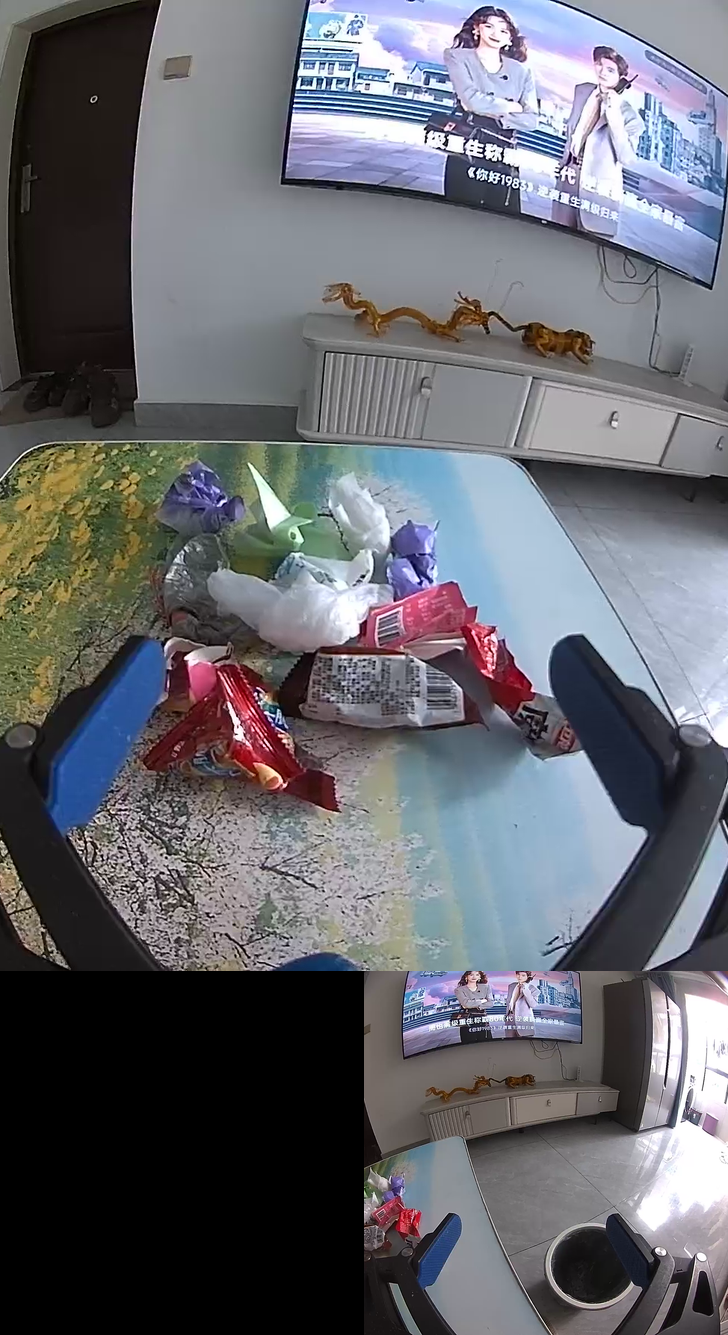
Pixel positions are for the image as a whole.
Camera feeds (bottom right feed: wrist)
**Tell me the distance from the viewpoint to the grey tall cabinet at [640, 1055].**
1.302 meters

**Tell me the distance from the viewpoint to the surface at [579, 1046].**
1.533 meters

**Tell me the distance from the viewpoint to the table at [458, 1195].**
0.272 meters

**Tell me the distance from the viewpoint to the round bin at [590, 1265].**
0.497 meters

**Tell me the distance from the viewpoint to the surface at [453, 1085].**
1.156 meters

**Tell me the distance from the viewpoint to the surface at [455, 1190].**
0.280 meters

